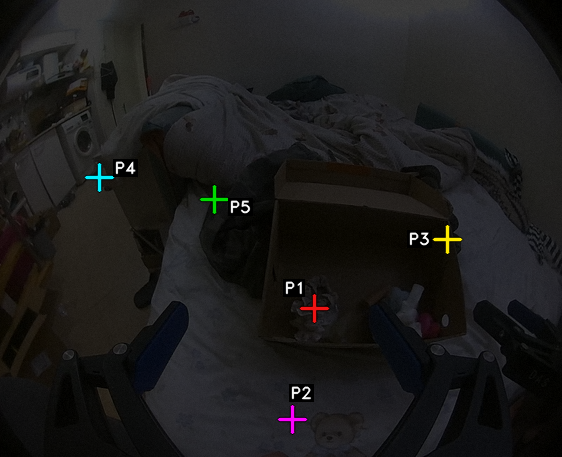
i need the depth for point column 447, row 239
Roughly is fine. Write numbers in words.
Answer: twenty-seven centimetres
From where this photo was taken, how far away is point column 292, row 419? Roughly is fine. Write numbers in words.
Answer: twenty-one centimetres
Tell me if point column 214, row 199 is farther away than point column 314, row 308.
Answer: yes
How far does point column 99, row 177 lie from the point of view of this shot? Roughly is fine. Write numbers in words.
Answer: one hundred seventy-three centimetres
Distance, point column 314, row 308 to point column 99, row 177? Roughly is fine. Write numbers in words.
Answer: two hundred sixty-three centimetres
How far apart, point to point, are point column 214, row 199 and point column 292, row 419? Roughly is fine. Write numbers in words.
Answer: forty-seven centimetres
